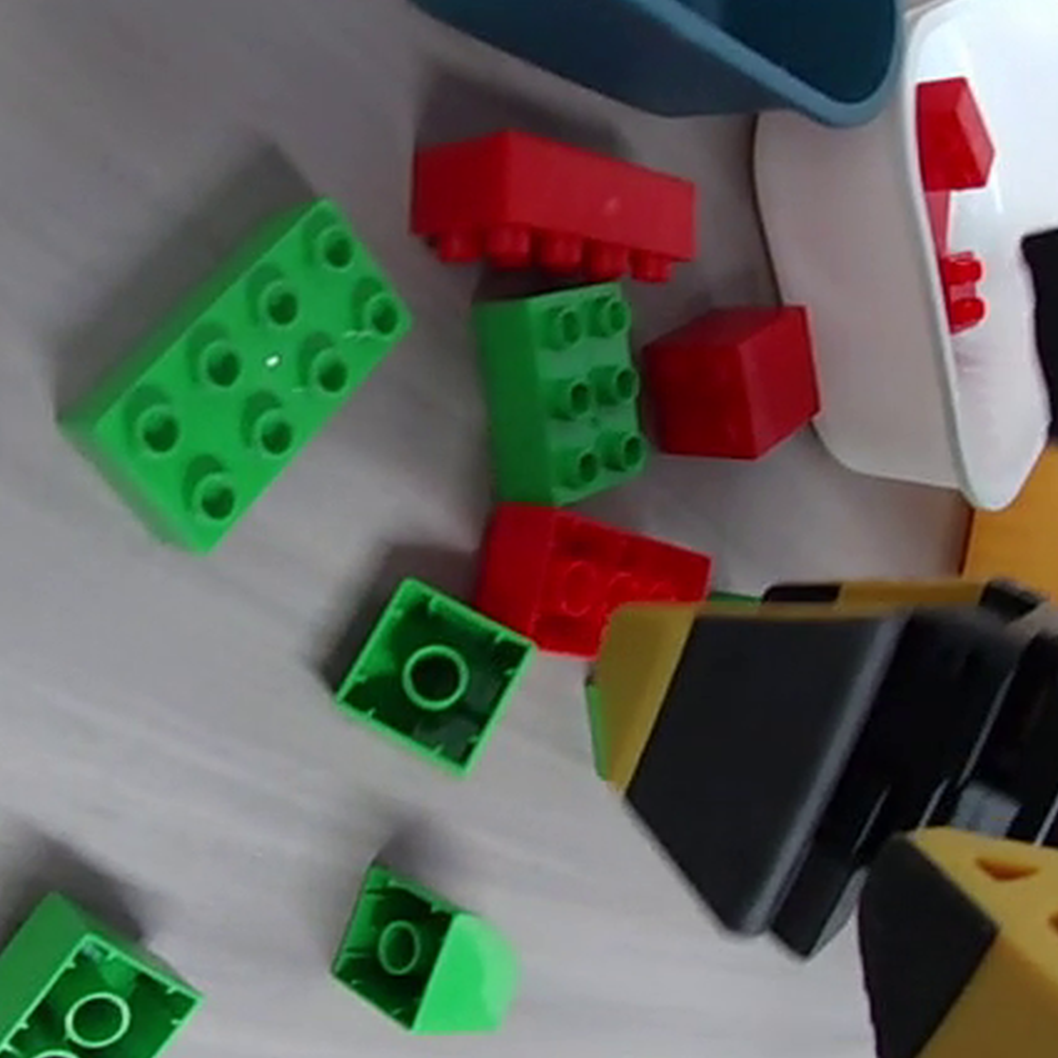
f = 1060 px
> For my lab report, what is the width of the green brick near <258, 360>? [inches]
1.3 in
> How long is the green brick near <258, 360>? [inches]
2.6 in
